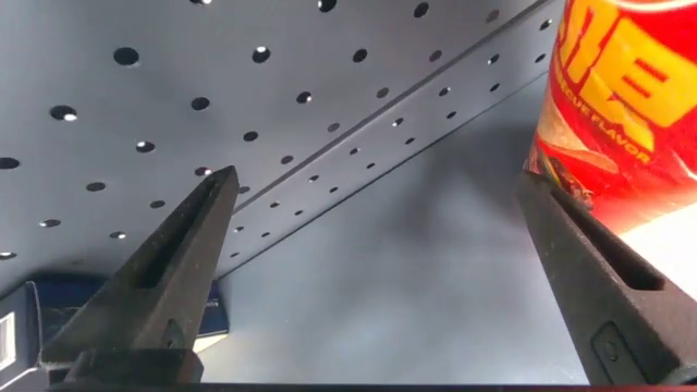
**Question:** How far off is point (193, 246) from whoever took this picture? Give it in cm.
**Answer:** ~8.9 centimetres

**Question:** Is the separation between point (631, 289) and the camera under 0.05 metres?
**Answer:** Nope

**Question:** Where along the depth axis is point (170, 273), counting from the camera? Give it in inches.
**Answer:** ~3.1 inches

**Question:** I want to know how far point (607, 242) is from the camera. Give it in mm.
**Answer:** ~89 millimetres

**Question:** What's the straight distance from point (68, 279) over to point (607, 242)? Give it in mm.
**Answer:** ~205 millimetres

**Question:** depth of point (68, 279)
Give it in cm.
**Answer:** ~15.9 centimetres

